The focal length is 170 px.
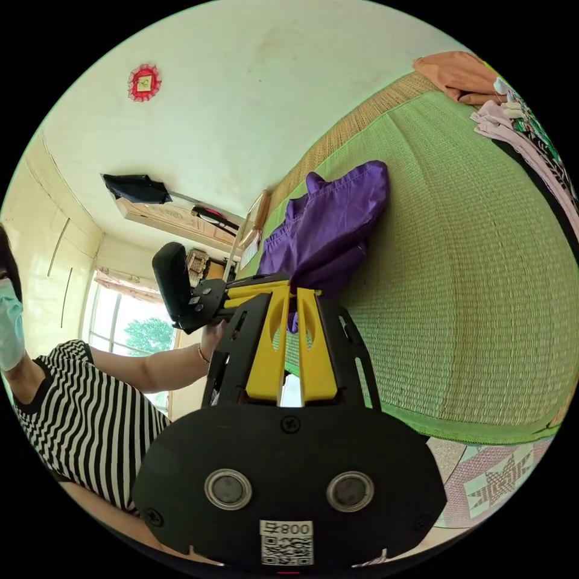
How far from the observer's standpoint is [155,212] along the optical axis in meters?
1.60

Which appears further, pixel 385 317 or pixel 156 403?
pixel 156 403

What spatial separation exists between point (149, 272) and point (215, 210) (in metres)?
2.46

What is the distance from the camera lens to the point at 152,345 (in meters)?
2.77

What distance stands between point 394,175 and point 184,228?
8.515 ft

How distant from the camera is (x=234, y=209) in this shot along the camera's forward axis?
1.40 meters

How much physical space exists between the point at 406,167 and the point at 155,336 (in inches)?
164.12

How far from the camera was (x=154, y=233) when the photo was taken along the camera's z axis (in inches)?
79.98

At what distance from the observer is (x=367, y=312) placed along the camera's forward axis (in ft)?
0.89

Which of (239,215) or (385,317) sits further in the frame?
(239,215)

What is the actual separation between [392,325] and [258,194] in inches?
52.11

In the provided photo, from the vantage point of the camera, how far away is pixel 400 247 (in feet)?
0.79

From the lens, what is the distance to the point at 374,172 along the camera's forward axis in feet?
0.97

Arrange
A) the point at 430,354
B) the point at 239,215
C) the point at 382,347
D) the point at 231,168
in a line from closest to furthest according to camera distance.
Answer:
the point at 430,354
the point at 382,347
the point at 231,168
the point at 239,215

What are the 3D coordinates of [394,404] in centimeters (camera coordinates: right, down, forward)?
(14.1, 14.9, 18.3)

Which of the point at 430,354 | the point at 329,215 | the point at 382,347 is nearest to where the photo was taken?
the point at 430,354

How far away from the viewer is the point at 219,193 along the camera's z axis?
1194 mm

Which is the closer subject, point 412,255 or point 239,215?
point 412,255

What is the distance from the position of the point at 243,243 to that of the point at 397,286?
114.1 centimetres

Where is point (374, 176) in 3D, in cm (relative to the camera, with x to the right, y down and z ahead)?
(18.2, -26.6, 29.5)

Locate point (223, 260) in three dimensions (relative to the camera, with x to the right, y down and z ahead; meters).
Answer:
(-1.209, -0.632, 2.776)

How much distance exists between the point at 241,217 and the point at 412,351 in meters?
1.71

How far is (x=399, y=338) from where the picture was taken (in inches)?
8.28
